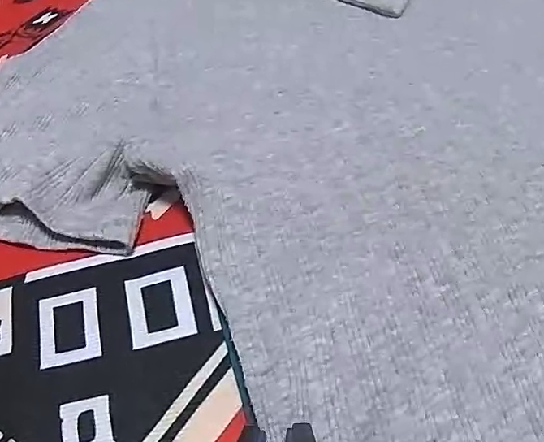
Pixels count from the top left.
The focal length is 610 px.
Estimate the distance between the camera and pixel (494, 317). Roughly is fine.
191mm
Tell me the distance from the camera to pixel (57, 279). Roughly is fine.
217mm
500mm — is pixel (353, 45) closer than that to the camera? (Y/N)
Y
